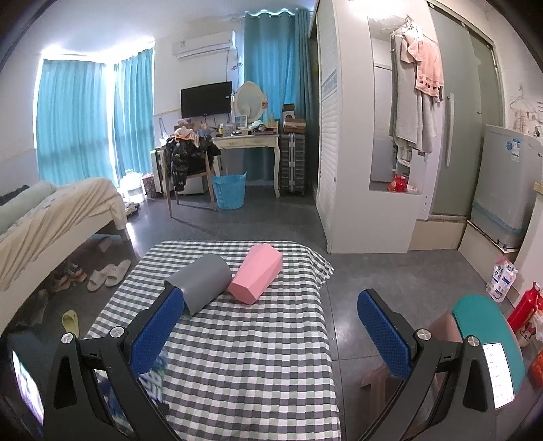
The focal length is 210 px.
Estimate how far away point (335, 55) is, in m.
0.864
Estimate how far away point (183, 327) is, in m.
0.276
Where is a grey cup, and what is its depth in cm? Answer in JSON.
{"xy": [204, 283], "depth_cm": 29.7}
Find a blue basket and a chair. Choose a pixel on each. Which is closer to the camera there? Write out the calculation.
Blue basket: pixel (229, 192), depth ≈ 195.2 cm
Chair: pixel (190, 170), depth ≈ 168.7 cm
Depths: 168.7 < 195.2
Answer: chair
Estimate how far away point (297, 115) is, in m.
2.284
